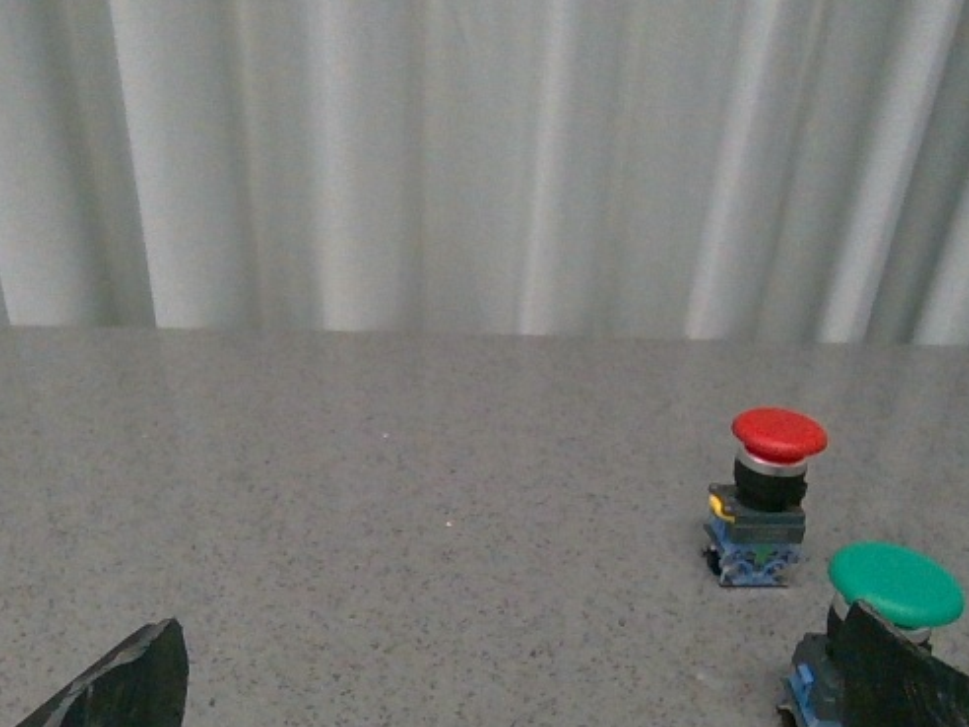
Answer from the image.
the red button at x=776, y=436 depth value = 12.9 inches
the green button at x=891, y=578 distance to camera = 9.7 inches
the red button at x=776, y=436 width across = 1.4 inches
